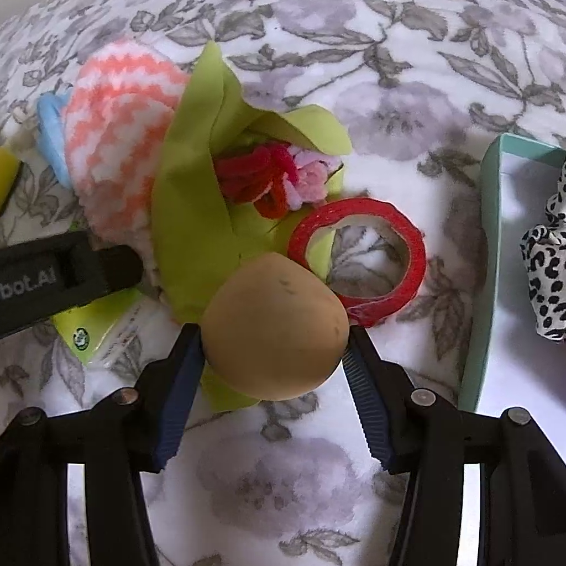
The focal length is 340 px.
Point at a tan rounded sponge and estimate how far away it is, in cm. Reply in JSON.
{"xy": [275, 323], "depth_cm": 10.2}
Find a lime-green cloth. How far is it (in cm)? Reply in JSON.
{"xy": [198, 207], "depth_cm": 14.0}
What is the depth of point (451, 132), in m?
0.161
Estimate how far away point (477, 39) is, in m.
0.179
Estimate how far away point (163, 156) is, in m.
0.139
